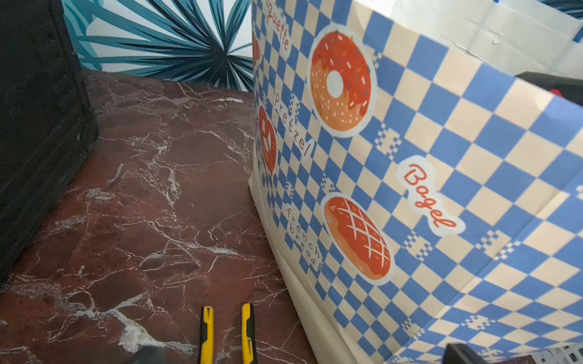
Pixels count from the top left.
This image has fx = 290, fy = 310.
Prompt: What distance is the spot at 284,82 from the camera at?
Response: 19.6 cm.

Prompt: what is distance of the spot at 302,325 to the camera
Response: 29.9 cm.

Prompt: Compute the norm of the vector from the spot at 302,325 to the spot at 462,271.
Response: 21.2 cm.

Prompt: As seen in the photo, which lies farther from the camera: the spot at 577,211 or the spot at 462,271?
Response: The spot at 462,271.

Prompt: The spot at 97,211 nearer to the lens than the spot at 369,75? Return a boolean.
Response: False

